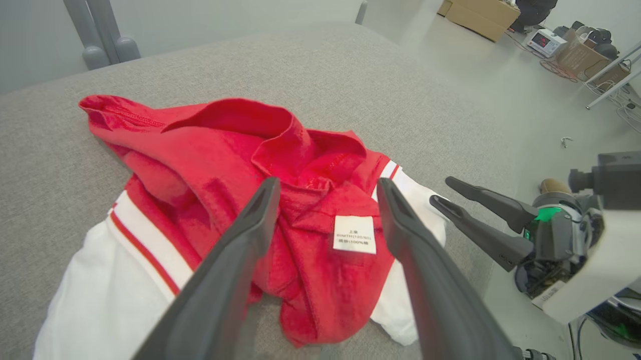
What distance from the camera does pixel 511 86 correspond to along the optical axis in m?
1.639

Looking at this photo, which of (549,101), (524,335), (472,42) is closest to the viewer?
(524,335)

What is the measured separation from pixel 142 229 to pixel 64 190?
102 millimetres

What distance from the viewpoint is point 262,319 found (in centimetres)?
16.4

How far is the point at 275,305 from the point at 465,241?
215 mm

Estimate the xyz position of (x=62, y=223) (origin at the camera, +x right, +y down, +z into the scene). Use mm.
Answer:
(-180, 36, 162)

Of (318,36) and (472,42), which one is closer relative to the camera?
(318,36)

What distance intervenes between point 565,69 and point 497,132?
2.909m

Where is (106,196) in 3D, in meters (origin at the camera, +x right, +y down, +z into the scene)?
(-0.162, 0.019, 0.180)

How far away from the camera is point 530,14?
245.8 centimetres

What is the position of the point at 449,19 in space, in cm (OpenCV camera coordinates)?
(117.9, -139.1, 219.1)

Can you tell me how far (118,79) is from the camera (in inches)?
10.54

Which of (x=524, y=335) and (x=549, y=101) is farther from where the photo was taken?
(x=549, y=101)

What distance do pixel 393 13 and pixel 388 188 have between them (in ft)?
7.619

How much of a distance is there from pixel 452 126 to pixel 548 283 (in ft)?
0.880

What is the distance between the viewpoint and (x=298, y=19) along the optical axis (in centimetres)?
82.3

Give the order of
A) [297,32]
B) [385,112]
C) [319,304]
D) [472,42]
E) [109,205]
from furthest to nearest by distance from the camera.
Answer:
[472,42] > [297,32] > [385,112] > [109,205] > [319,304]

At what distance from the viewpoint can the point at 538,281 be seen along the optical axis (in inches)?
7.03

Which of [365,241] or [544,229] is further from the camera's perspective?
[544,229]

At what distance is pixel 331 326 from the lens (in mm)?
141

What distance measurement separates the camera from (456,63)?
64.11 inches

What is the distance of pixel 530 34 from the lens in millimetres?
2506

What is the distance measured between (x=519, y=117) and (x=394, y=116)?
147.1 cm
